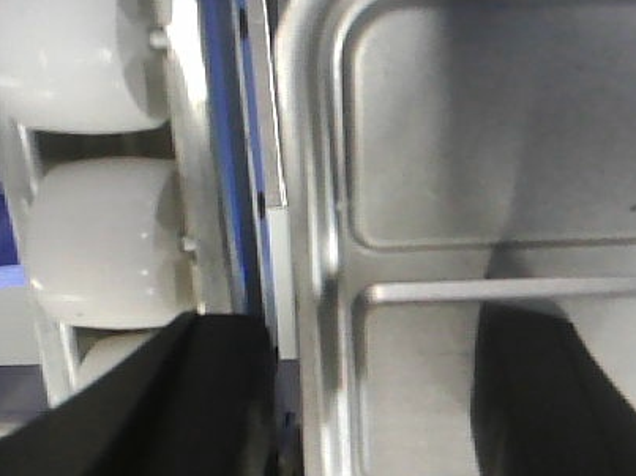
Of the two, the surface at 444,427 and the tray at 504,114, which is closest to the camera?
The tray at 504,114.
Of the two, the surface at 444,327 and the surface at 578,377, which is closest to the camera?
The surface at 578,377.
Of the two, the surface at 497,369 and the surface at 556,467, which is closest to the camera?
The surface at 556,467.
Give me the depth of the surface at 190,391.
10.1 centimetres.
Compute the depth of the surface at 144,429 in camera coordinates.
9.0 centimetres.
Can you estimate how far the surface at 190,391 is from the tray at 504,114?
5.7 centimetres.
